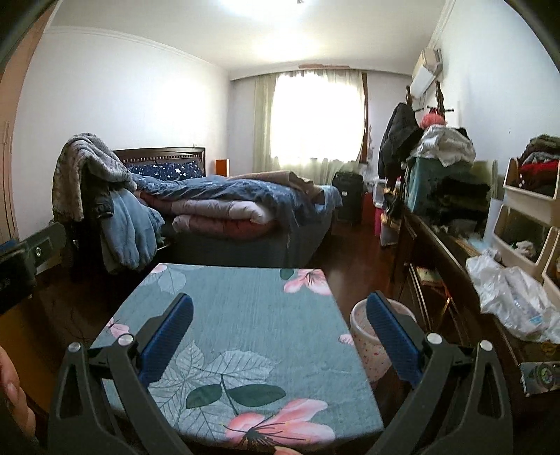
Prompt: Between point (250, 134) and point (137, 146), how far is it? Give it in inches.
Response: around 77.8in

Prompt: Between point (163, 270) and point (247, 244), how far is it? Give it in inches.
Response: around 14.7in

Prompt: Between point (302, 412) and point (411, 285), how far is it? Give it in inches.
Response: around 36.3in

Prompt: Find the distance between point (381, 193) and the camera. Give it in inches.
Response: around 92.7in

Prompt: Compute the depth of point (250, 134) in camera coordinates. Give it in inches.
Response: around 134.4in

Prompt: camera to point (247, 244) distance pls
Give it in inches.
Response: around 35.6in

Prompt: camera to point (163, 270) longer than camera to point (302, 412)? (yes/no)
Response: yes

